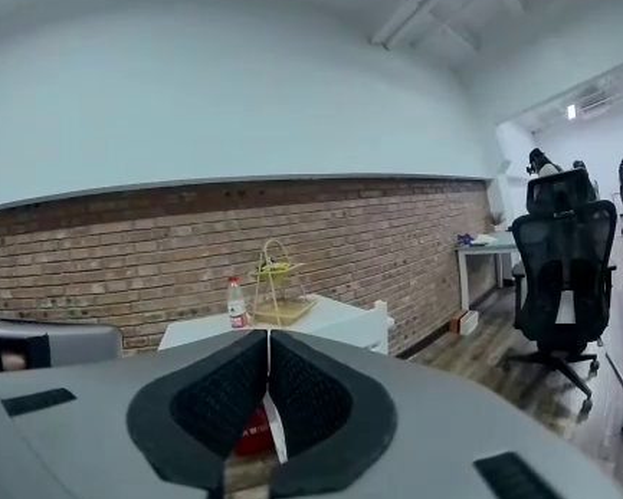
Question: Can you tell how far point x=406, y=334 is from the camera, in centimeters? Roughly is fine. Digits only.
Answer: 166

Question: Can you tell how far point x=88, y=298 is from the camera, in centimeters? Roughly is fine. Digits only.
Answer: 72

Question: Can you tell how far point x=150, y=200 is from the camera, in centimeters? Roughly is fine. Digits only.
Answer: 88

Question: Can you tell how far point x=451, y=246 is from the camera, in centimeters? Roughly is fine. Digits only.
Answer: 198

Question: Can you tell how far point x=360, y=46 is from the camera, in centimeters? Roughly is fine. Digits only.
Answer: 144

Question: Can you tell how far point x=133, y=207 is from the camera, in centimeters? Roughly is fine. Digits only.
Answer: 84

